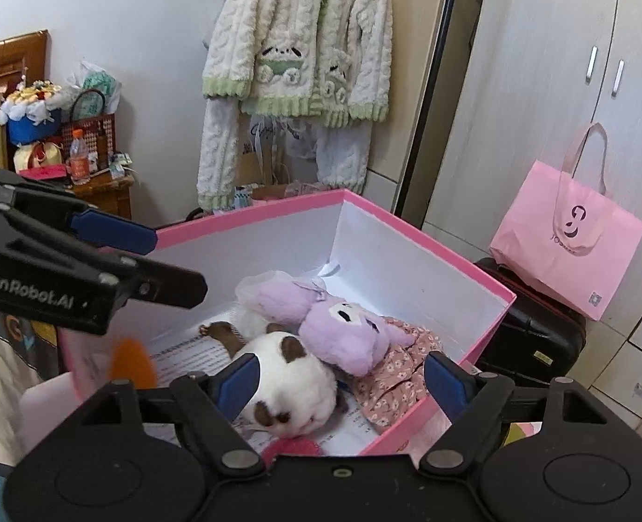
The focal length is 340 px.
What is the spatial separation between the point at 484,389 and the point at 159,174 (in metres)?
1.555

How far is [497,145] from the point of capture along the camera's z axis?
779 mm

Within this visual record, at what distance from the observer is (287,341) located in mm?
219

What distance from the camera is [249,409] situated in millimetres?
200

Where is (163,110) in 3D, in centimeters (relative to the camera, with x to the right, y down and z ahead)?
(-65.4, -62.6, 123.3)

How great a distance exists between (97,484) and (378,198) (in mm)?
1247

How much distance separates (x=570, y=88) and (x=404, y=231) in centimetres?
69.9

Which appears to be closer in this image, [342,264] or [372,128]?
[342,264]

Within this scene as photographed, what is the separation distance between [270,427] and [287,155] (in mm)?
1391

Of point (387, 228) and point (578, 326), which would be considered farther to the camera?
point (578, 326)

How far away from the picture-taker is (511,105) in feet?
2.346

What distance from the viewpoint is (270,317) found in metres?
0.252

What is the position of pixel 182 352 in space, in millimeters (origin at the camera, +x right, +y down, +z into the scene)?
(-123, 79, 282)

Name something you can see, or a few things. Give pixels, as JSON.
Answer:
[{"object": "pink box", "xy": [429, 235]}]

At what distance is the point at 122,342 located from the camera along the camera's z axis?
0.816ft

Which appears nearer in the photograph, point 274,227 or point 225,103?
point 274,227

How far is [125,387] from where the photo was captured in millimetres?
80

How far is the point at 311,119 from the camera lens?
95.4 centimetres
